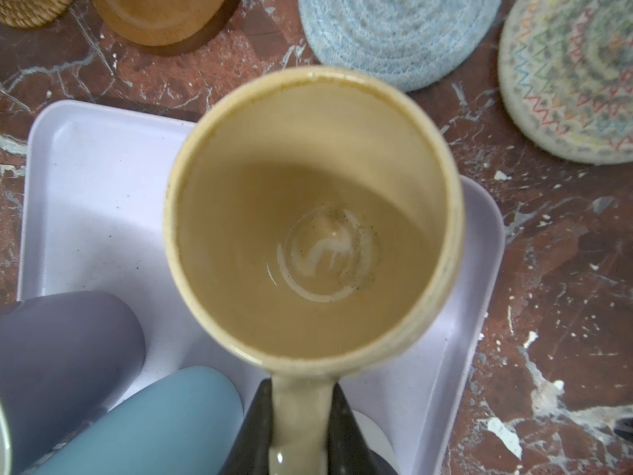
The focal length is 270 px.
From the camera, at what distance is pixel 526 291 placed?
0.540 ft

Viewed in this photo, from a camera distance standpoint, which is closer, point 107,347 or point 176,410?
point 176,410

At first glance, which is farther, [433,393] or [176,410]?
[433,393]

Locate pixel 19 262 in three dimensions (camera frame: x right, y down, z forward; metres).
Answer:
(-0.241, 0.019, 0.198)

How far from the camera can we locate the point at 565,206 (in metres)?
0.159

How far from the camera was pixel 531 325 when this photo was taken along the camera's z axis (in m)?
0.166

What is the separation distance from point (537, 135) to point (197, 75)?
0.203 metres

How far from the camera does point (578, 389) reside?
16.6 cm

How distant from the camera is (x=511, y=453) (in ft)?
0.566

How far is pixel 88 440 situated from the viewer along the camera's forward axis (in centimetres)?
10.9

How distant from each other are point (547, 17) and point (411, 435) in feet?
0.757

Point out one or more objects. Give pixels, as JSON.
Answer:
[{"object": "cream-yellow cup", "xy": [311, 214]}]

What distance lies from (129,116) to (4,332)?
0.432ft

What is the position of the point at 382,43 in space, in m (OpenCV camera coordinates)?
(0.036, -0.102, 0.155)

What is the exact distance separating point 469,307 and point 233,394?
0.156 m

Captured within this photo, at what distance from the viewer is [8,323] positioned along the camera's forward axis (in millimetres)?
123

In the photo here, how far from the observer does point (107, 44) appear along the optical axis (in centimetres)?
17.6
